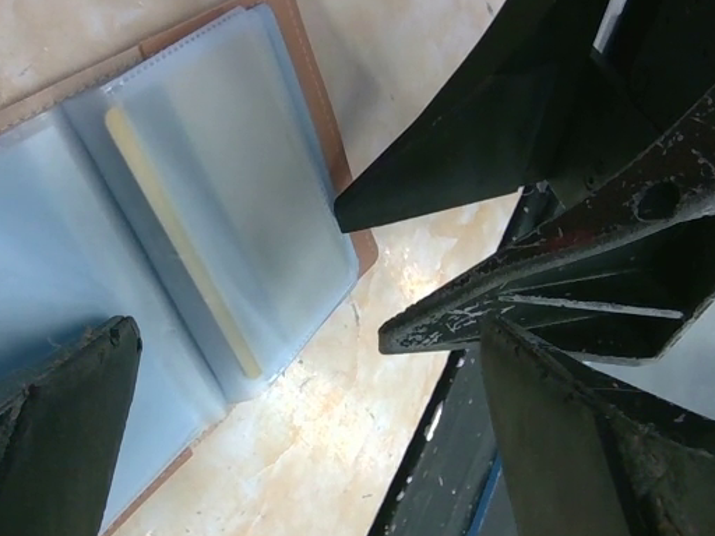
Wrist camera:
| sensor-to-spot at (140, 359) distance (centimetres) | 14.9 |
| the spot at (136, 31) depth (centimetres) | 15.3 |
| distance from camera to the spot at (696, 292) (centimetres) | 15.7 |
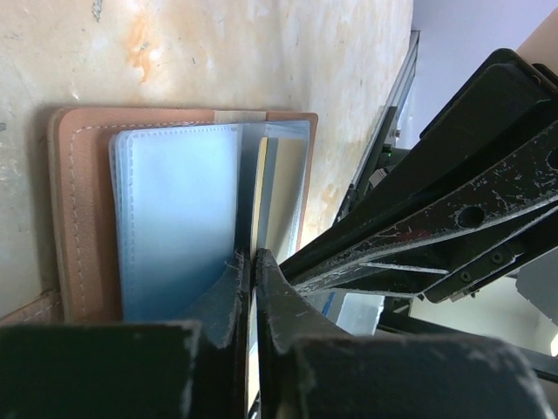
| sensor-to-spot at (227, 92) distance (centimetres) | 13.6 |
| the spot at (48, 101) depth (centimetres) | 7.4 |
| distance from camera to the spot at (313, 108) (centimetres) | 22.5 |
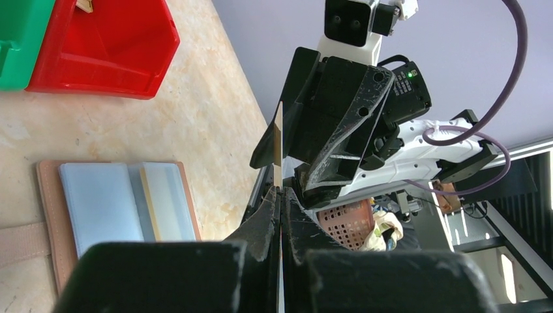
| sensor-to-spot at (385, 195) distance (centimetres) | 100.2 |
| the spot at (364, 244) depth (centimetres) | 89.4 |
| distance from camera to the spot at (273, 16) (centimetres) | 71.0 |
